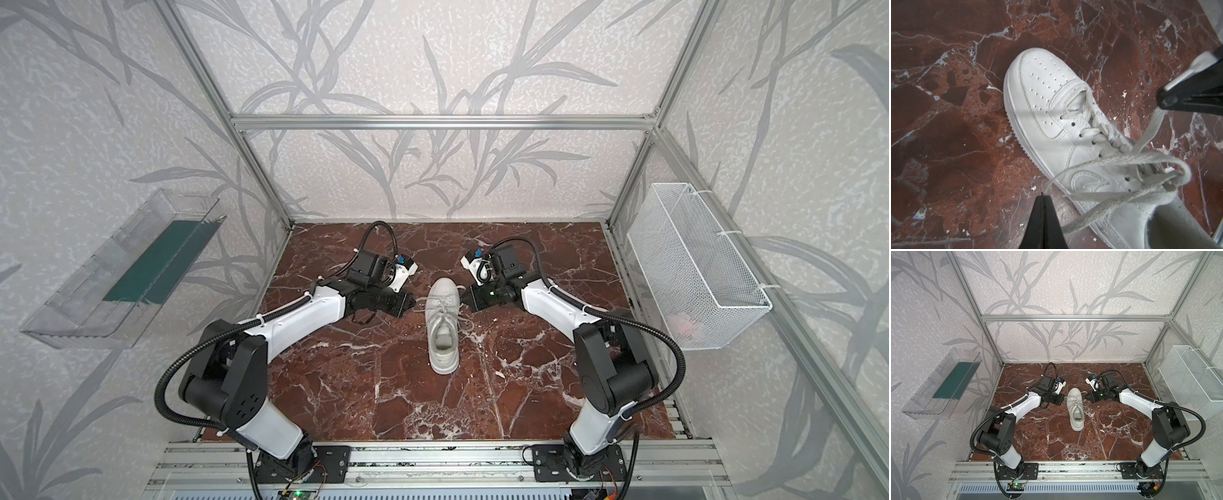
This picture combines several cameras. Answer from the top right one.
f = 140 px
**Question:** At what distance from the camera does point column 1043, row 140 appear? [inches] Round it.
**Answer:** 6

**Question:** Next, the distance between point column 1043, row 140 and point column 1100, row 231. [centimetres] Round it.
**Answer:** 12

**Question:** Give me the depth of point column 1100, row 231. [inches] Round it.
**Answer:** 6

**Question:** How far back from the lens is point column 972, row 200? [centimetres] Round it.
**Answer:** 15

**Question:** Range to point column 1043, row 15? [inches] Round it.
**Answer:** 9

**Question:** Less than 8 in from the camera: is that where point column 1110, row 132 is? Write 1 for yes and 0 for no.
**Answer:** 1

